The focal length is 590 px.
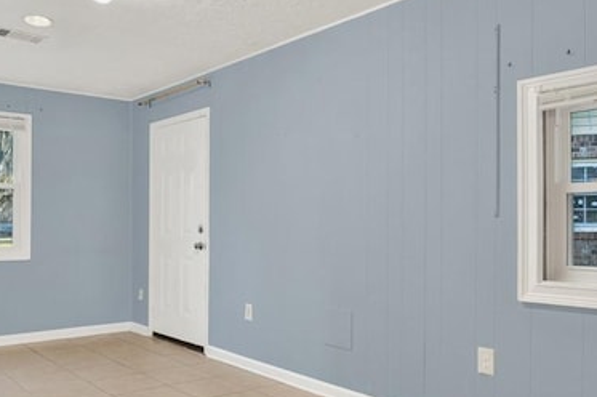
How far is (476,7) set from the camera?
120 inches

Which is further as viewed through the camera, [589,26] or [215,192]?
[215,192]

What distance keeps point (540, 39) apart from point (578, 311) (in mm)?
1235

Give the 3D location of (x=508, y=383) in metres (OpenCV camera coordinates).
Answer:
(0.98, 0.88, 2.83)

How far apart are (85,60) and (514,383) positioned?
369 centimetres

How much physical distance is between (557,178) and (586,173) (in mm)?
118

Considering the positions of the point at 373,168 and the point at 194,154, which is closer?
the point at 373,168

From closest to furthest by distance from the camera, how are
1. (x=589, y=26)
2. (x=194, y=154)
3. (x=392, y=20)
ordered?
(x=589, y=26)
(x=392, y=20)
(x=194, y=154)

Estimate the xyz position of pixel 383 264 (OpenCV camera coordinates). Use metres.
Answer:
(0.48, 0.38, 3.41)

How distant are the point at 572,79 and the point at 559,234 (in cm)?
70

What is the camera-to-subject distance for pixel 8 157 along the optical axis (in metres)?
5.18

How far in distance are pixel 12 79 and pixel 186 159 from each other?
66.3 inches

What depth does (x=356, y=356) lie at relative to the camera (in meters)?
3.52

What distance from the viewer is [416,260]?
3240mm

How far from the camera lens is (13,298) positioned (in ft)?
16.6

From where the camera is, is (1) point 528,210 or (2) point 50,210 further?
(2) point 50,210

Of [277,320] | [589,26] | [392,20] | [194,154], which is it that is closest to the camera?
[589,26]

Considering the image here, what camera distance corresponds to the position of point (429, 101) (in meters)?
3.23

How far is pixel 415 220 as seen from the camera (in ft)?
10.7

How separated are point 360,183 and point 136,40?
1.85 meters

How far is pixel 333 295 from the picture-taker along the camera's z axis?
145 inches

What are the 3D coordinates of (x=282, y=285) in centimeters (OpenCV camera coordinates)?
(-12, 61, 408)

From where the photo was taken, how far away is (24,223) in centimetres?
518
